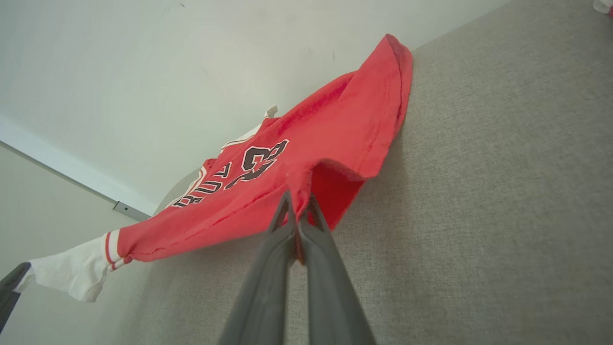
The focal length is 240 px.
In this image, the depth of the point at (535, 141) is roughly 15 cm.
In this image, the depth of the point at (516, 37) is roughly 23 cm.
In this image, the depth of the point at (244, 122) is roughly 61 cm.
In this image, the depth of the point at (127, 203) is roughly 104 cm.
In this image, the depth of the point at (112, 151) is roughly 81 cm.
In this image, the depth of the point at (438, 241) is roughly 15 cm.
